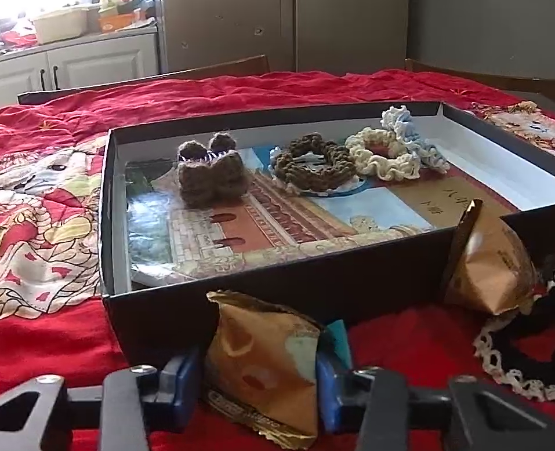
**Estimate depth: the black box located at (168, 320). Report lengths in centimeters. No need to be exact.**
Its depth is about 15 cm.

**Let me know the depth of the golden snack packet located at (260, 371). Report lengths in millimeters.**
That's 133 mm.

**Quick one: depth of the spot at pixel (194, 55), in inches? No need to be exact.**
52 in or so.

